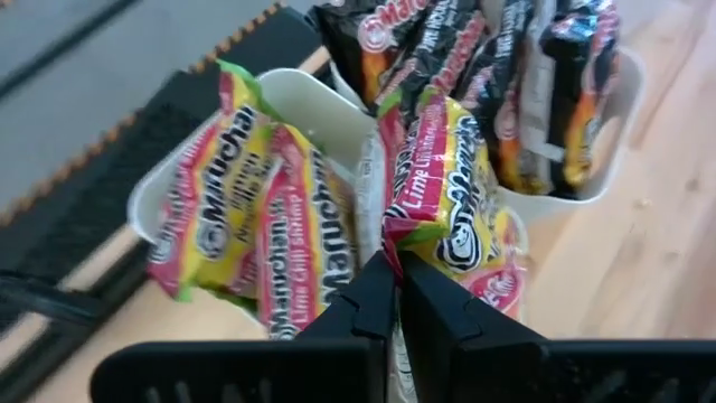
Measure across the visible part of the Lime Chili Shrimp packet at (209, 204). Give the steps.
True size ≈ 12.6 cm
Edge pixels: (200, 287), (227, 64)
Size in pixels = √((227 - 200)² + (287 - 64)²) = 225 px
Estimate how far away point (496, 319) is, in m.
0.064
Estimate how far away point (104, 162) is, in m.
0.595
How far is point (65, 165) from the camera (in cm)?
118.7
